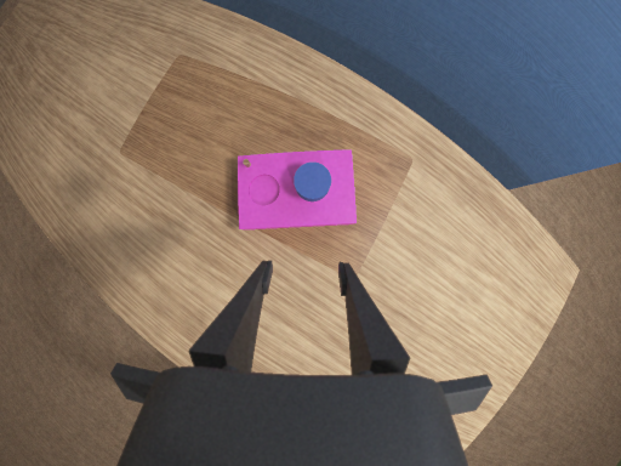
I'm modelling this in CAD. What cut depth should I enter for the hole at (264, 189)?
about 0.2 inches
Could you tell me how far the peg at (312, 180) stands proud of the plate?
about 1.2 inches
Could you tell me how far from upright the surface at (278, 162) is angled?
about 90°
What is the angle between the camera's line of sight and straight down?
about 1°
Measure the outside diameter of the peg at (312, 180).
about 1.8 inches
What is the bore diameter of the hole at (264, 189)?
about 1.6 inches
